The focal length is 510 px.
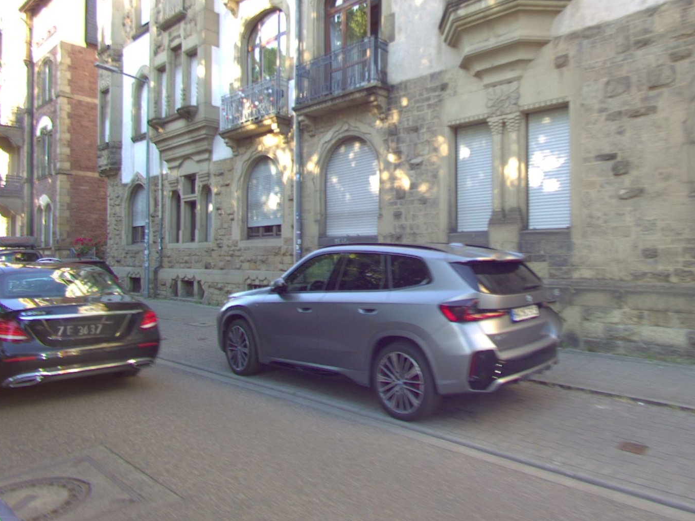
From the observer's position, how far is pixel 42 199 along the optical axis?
2629 cm

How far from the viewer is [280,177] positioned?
1252cm

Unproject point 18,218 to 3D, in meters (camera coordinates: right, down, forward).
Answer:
(-17.07, -2.14, 27.91)

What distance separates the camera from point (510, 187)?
8.21 metres

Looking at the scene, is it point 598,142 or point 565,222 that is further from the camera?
point 565,222

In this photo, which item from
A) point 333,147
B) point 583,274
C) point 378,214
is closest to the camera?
point 583,274

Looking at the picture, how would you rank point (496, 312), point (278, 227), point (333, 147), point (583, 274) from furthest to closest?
point (278, 227), point (333, 147), point (583, 274), point (496, 312)

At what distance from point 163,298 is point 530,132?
12.8 meters

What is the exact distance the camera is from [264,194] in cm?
1333

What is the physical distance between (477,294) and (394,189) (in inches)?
232

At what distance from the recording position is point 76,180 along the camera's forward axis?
25050 millimetres

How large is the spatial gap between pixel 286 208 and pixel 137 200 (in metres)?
9.01

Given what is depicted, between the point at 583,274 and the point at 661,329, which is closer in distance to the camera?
the point at 661,329

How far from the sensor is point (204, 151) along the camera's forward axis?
581 inches

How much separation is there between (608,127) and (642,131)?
0.45m

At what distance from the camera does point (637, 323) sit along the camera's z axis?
6.61m

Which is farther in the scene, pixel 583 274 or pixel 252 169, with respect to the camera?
pixel 252 169

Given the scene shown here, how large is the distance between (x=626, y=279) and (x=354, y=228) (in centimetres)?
563

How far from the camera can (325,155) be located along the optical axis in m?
11.3

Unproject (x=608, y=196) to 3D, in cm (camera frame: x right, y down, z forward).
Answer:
(370, -87, 694)

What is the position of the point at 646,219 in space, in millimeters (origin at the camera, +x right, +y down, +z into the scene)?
(4030, -529, 6574)

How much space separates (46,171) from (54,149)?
159 centimetres

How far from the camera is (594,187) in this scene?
704 cm
